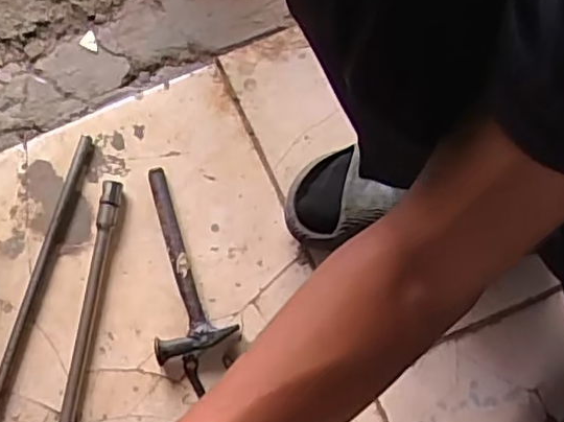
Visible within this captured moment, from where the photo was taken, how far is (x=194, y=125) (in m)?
0.73

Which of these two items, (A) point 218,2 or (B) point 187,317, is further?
(A) point 218,2

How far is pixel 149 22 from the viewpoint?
76.7cm

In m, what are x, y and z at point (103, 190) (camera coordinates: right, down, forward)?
(-0.193, -0.022, 0.687)

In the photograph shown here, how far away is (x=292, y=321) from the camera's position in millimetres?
387

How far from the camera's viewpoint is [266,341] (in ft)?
1.28

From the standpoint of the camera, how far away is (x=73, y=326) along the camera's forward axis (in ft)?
2.20

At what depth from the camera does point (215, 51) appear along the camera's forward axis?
2.480ft

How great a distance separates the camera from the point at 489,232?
13.60 inches

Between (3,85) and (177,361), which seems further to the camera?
(3,85)

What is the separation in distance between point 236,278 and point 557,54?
0.46 metres

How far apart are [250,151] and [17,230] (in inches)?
10.75

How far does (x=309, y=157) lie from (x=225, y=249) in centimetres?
13.6

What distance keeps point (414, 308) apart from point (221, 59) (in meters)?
0.46

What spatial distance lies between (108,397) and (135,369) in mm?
39

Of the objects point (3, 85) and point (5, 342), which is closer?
point (5, 342)

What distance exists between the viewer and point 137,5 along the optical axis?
77.5cm

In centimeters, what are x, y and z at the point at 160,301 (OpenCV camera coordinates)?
(-12.9, 9.5, 67.4)

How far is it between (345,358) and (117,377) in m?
0.36

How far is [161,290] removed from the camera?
67.6 cm

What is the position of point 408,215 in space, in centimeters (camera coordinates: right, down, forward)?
(7.0, 0.3, 36.6)
